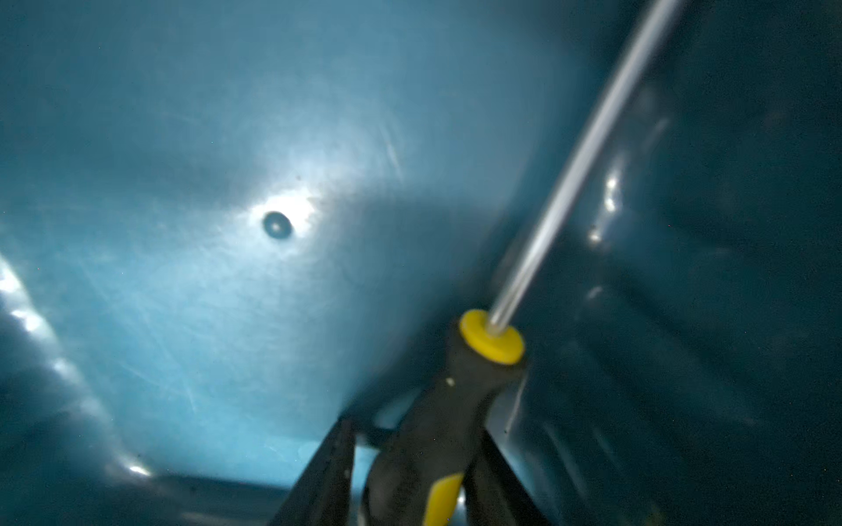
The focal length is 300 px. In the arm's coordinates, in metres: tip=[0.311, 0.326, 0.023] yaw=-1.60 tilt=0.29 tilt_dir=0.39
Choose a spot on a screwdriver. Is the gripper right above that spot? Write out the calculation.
Screwdriver: pixel (425, 477)
Going straight down, the gripper lands at: (411, 434)
Gap right in the picture ~ 0.006 m
Gap up in the picture ~ 0.007 m, ignoring height (the point only appears below the landing spot because of the viewpoint)
Picture right, in the arm's axes = (cos(yaw), sin(yaw)) = (cos(-1.60), sin(-1.60)) = (-0.029, -1.000)
Picture up, in the arm's axes = (-sin(yaw), cos(yaw)) = (1.000, -0.029)
Move = gap right * picture right + gap up * picture up = 0.006 * (-0.029, -1.000) + 0.007 * (1.000, -0.029) = (0.007, -0.006) m
New position = tip + move = (0.311, 0.326) + (0.007, -0.006) = (0.318, 0.320) m
Distance to move = sqrt(0.007**2 + (-0.006)**2) = 0.009 m
Lined up (within 0.02 m)? 0.009 < 0.02, so yes
